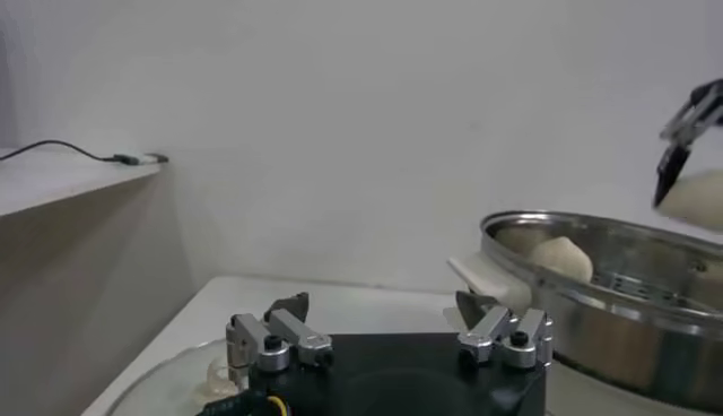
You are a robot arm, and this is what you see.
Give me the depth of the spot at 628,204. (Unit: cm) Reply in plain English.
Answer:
I'd estimate 67.9 centimeters.
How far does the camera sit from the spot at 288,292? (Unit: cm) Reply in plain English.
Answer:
I'd estimate 67.9 centimeters.
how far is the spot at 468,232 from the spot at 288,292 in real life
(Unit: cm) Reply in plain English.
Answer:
I get 35.2 centimeters.
